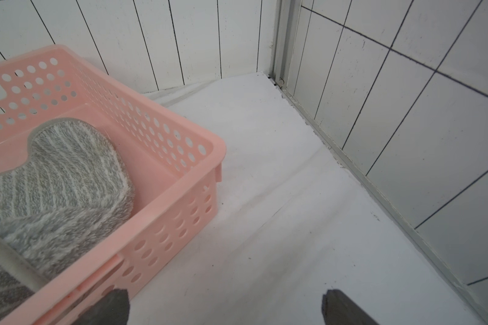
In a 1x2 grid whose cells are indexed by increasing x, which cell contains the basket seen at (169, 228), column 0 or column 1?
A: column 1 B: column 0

B

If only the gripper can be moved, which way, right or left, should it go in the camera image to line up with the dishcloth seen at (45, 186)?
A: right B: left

B

